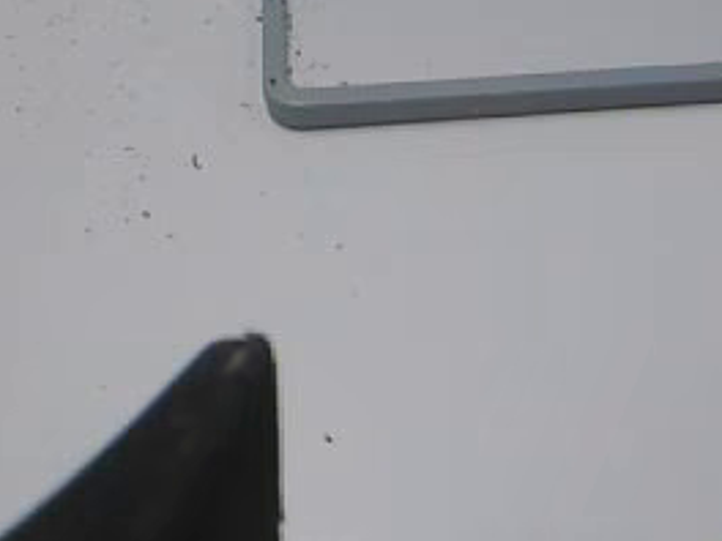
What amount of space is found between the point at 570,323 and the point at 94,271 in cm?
13.4

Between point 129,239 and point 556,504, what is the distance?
0.14m

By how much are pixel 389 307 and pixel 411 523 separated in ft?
0.20

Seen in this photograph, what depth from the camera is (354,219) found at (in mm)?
394

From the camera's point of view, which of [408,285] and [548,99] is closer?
[408,285]

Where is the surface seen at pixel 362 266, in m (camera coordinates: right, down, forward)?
(0.000, -0.001, 0.386)

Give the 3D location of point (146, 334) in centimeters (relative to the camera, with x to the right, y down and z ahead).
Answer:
(-5.8, 1.7, 37.9)

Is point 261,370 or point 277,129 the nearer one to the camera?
point 261,370

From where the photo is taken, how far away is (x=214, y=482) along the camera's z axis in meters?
0.10

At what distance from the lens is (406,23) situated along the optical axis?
1.395 ft

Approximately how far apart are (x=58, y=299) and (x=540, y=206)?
138 mm

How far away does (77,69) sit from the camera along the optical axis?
429 millimetres

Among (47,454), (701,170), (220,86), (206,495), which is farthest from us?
(220,86)

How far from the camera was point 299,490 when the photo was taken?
354 mm

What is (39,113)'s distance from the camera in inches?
16.58

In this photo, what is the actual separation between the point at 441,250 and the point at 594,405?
6.3 centimetres

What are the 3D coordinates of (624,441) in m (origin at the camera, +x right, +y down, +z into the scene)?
(0.069, 0.044, 0.353)

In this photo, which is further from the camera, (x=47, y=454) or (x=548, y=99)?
(x=548, y=99)

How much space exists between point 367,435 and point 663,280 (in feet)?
0.31

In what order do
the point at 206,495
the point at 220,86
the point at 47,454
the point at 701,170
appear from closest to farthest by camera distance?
the point at 206,495 < the point at 47,454 < the point at 701,170 < the point at 220,86

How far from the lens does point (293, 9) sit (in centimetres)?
43.1

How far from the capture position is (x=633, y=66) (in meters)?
0.41

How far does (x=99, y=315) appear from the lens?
15.11 inches
